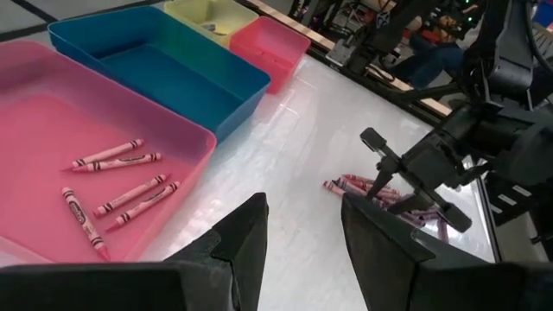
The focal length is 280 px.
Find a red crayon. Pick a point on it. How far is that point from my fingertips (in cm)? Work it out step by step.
Where the fingertips would meet: pixel (304, 207), depth ~ 11.0 cm
Red crayon: pixel (127, 216), depth ~ 28.7 cm
Ahead = object depth - fingertip depth = 28.7 - 11.0 = 17.7 cm
Right of the fingertips ~ -16.6 cm
Down from the fingertips ~ 4.1 cm
Total distance = sqrt(ahead**2 + right**2 + down**2) = sqrt(17.7**2 + (-16.6)**2 + 4.1**2) = 24.6 cm
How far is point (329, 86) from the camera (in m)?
0.671
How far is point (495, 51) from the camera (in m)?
0.340
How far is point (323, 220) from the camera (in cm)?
38.7
